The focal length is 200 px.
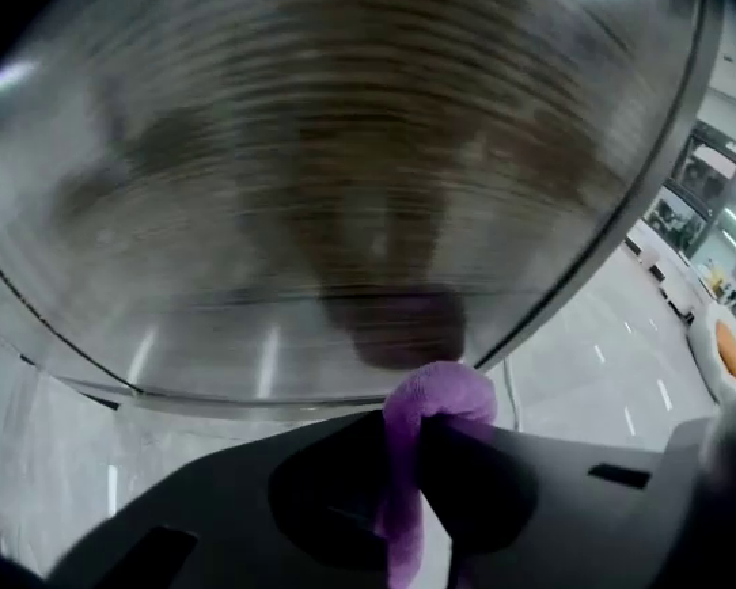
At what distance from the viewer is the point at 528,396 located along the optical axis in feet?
1.200

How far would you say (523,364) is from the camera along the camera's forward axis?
415mm

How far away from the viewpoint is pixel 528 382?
38.7 centimetres

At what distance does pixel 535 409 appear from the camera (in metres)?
0.349

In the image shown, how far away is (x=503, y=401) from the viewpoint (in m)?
0.356

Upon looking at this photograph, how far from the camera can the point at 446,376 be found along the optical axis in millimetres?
88

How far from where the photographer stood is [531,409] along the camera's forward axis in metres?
0.349

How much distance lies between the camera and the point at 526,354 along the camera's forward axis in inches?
17.02

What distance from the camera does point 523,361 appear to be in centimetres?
41.9
